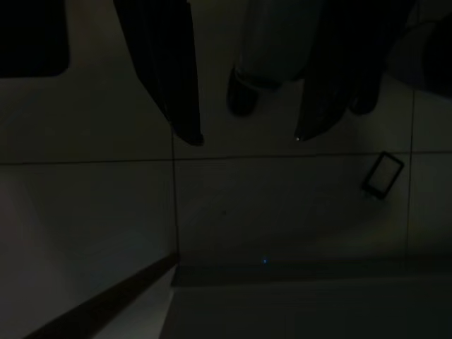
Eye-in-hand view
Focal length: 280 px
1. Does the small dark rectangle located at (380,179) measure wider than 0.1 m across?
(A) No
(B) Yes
(A) No
